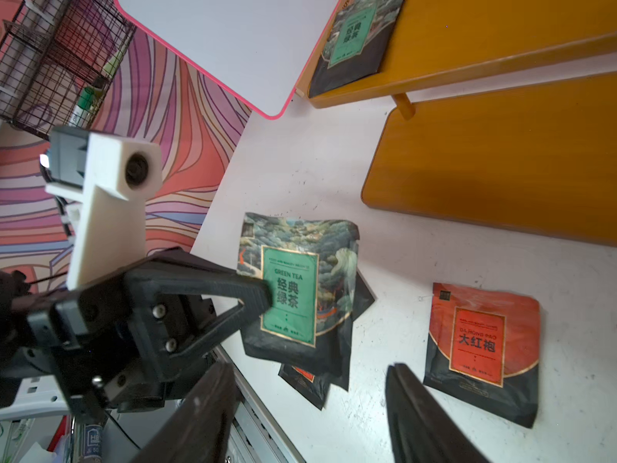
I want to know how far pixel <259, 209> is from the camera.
50.1cm
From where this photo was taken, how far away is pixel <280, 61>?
44.3cm
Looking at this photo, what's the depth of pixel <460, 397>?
21.3cm
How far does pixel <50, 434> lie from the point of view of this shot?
64.2cm
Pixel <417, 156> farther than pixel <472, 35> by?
15.4cm
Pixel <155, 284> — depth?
15.2cm
